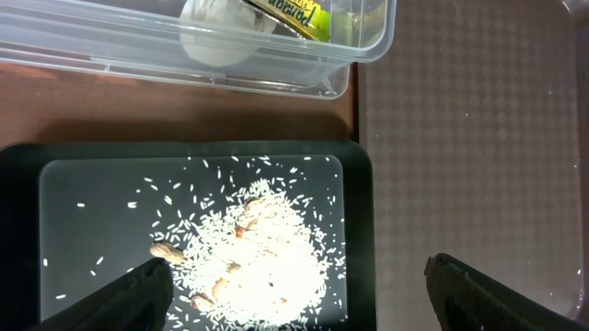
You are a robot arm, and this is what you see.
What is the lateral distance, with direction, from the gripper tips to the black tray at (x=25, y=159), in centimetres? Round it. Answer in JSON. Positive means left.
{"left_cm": 19}
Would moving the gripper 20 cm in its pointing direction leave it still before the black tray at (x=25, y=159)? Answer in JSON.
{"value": false}
